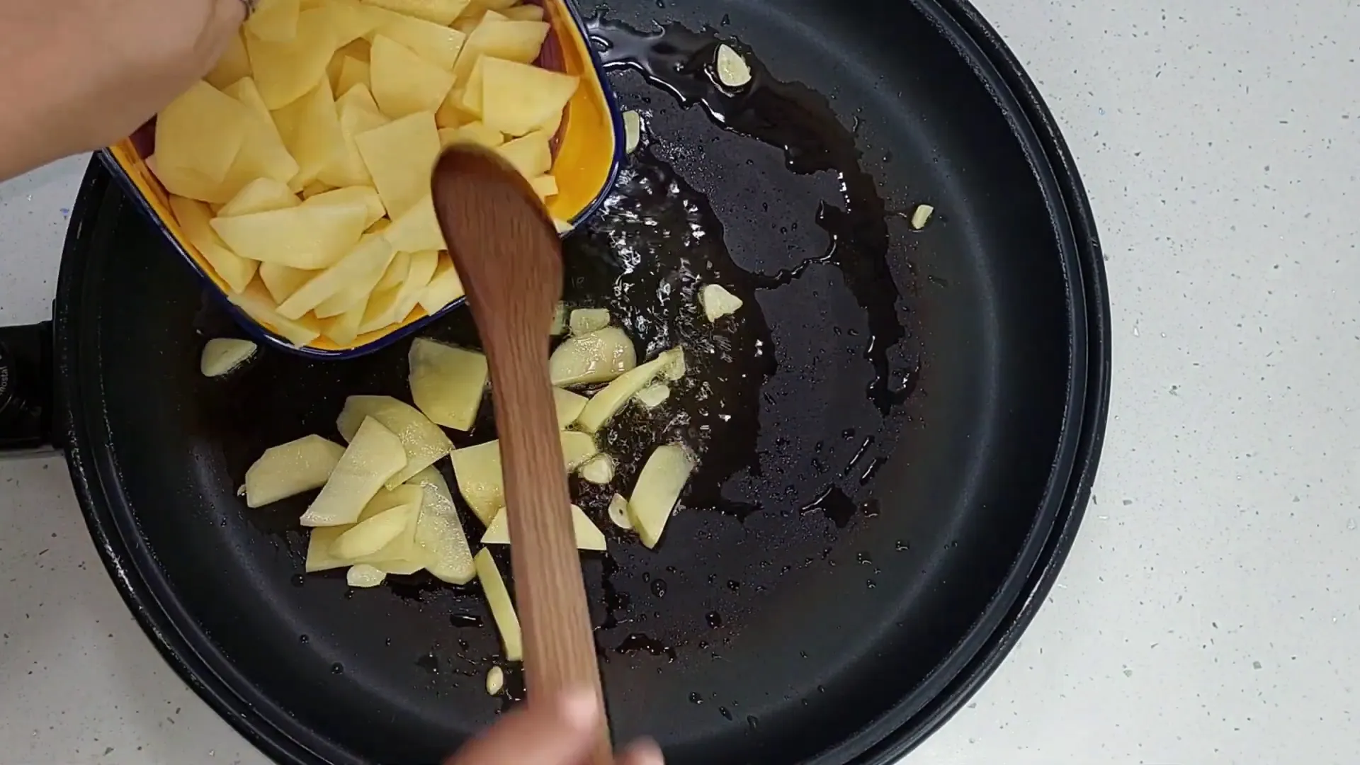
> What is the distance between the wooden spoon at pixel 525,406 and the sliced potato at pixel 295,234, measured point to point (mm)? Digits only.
91
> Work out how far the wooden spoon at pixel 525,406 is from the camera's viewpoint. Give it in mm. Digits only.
351
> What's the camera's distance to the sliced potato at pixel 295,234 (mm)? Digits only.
370
